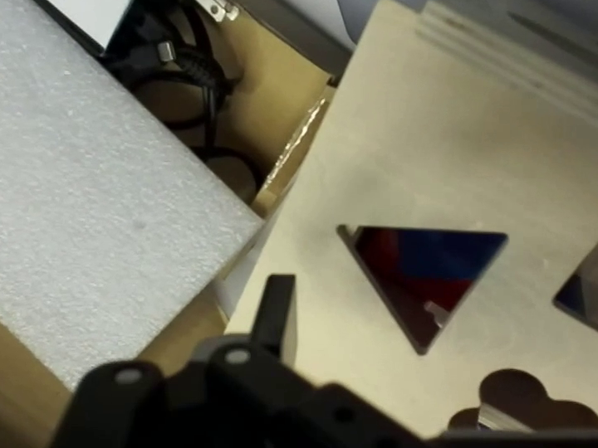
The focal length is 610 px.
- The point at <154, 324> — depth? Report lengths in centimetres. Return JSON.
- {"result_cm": 28.2}
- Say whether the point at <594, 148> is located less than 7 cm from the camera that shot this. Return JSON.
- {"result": false}
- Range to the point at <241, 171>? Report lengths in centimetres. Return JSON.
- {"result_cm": 32.4}
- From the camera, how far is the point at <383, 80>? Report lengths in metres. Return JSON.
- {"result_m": 0.154}
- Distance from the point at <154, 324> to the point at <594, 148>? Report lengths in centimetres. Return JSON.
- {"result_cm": 20.6}
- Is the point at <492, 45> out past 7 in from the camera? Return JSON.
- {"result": false}
